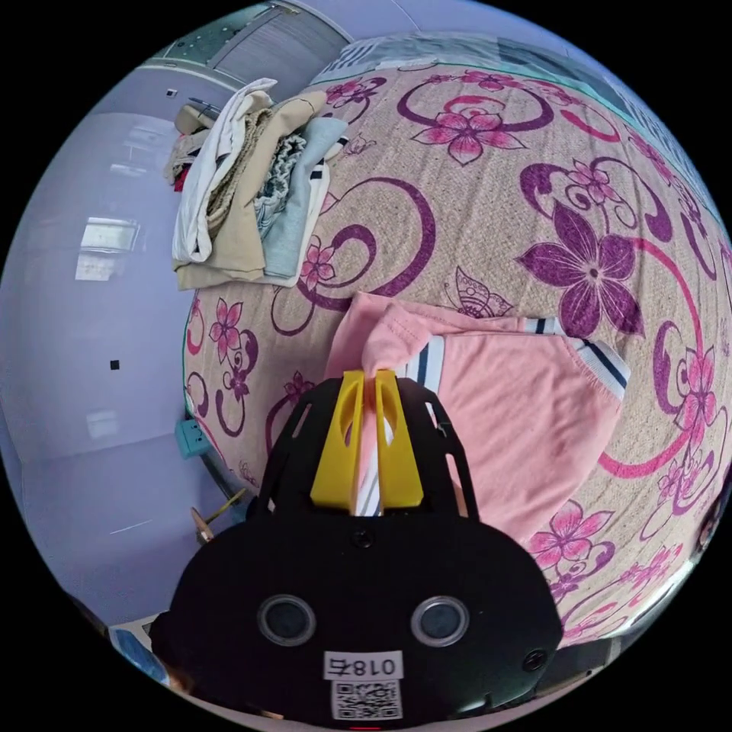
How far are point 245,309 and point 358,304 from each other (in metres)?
0.239

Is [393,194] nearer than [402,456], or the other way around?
[402,456]

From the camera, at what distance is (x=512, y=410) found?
16.9cm

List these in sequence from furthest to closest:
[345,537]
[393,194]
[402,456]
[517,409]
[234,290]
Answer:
[234,290] → [393,194] → [517,409] → [402,456] → [345,537]

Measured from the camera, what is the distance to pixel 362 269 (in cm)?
23.0

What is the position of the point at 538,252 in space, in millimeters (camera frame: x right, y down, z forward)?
(158, -113, 143)

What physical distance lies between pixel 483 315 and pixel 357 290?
0.453 ft

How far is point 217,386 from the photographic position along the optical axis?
1.243 feet

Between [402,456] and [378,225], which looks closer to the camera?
[402,456]

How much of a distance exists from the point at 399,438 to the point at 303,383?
22.2 centimetres

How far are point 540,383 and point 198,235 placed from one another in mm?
361

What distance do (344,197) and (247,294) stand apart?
227 mm

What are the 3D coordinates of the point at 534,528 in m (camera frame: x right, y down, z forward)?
(0.179, 0.166, 0.152)

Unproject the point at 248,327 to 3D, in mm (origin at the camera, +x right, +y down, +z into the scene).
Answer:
(-206, -79, 328)

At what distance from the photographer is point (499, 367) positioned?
171mm

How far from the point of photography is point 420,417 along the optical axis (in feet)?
0.285

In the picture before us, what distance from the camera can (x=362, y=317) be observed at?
218 mm

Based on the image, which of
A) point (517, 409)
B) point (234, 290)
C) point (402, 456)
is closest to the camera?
point (402, 456)

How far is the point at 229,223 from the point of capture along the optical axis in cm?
16.6

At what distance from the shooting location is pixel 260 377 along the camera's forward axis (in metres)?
0.317

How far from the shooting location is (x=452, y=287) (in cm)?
19.1

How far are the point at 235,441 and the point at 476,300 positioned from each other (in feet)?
1.478

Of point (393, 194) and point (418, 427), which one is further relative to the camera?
point (393, 194)
